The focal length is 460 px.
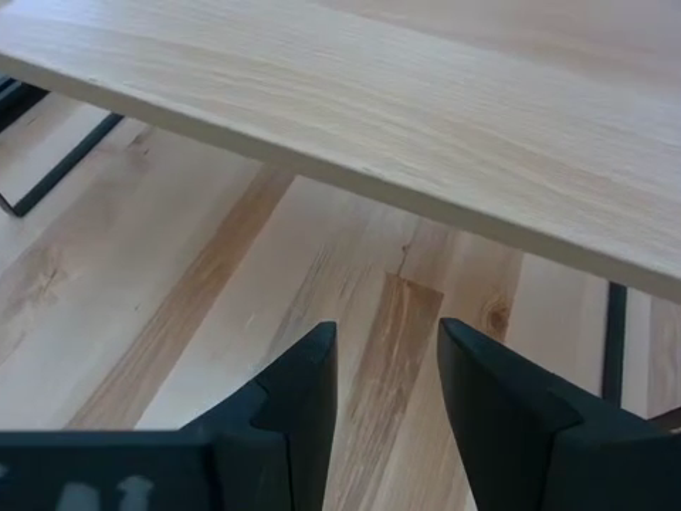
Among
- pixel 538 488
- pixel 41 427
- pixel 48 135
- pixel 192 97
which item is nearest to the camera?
pixel 538 488

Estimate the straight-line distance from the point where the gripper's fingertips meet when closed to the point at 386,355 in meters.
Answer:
0.173

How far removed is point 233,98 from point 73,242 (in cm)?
19.8

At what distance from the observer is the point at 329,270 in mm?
307

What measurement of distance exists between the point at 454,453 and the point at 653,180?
0.547ft

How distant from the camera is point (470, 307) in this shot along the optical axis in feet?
0.979

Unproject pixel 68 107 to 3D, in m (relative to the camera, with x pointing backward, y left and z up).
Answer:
(-0.375, 0.222, 0.121)

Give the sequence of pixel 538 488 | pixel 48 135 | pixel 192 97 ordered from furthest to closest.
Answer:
pixel 48 135 > pixel 192 97 > pixel 538 488

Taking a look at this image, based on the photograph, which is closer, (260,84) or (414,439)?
(260,84)

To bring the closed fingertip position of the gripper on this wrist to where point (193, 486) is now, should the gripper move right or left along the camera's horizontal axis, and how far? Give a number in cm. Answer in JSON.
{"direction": "left", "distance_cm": 2.2}

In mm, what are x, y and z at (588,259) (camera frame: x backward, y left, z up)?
(-148, -80, -1)

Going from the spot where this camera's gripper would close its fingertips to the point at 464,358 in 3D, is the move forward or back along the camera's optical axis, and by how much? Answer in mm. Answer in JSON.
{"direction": "back", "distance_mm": 23}

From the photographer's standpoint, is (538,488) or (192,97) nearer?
(538,488)

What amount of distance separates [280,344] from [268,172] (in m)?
0.140

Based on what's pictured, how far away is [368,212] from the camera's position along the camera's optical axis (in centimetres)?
33.7

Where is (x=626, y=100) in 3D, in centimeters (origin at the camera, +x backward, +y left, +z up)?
(-18.8, -11.8, 6.4)

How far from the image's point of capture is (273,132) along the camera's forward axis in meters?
0.165

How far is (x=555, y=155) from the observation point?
167 millimetres

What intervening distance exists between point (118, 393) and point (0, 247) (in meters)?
0.137

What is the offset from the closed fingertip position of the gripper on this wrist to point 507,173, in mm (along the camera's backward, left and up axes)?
(-51, -48, 49)

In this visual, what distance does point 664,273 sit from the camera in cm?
14.1

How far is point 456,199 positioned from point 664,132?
97mm

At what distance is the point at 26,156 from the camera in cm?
34.4

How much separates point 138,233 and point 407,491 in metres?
0.234

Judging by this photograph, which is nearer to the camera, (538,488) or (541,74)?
(538,488)

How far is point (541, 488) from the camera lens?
61 mm

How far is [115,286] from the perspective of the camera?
0.290 meters
